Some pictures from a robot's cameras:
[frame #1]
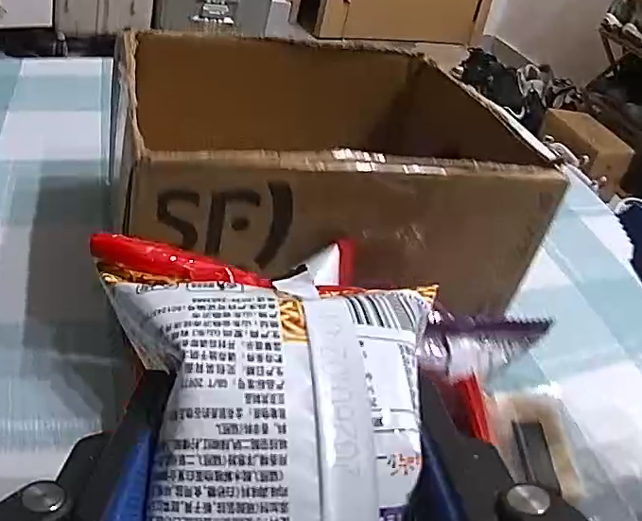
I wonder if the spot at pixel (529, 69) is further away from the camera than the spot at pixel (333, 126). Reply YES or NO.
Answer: YES
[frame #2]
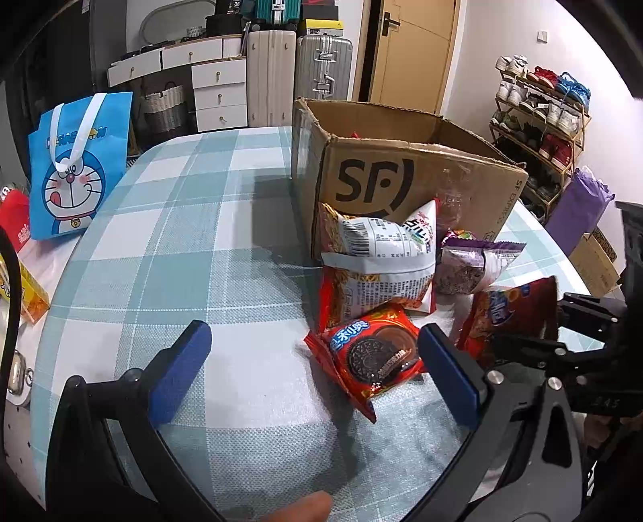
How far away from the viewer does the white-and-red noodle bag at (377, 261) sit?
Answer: 13 centimeters
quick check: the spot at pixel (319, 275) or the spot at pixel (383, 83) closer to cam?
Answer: the spot at pixel (319, 275)
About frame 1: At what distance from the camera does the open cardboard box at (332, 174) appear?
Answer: 22 centimeters
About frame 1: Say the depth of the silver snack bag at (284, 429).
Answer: 9 centimeters
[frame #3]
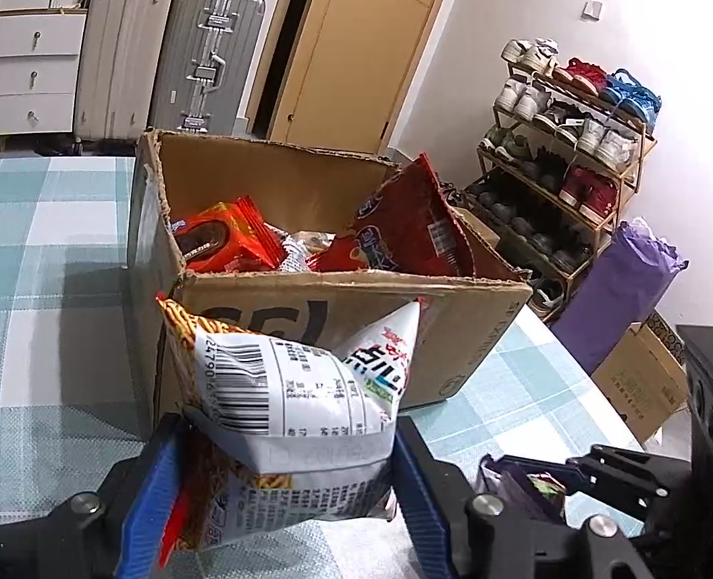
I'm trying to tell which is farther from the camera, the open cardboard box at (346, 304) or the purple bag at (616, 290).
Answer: the purple bag
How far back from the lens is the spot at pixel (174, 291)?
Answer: 12 centimeters
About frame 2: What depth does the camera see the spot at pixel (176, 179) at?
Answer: 29 centimeters
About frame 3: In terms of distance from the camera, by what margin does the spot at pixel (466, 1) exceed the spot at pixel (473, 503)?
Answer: 212 centimeters
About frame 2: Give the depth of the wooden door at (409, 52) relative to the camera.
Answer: 155 centimeters
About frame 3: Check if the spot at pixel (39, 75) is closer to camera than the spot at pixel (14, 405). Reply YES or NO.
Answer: NO
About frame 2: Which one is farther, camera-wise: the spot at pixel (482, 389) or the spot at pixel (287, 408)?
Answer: the spot at pixel (287, 408)
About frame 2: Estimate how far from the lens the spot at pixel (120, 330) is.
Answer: 13 centimeters
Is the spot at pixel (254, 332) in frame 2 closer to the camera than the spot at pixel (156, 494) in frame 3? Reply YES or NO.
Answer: NO
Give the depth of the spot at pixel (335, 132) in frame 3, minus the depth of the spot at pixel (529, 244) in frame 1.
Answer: 213 centimeters
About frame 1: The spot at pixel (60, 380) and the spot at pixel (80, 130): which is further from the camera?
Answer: the spot at pixel (80, 130)
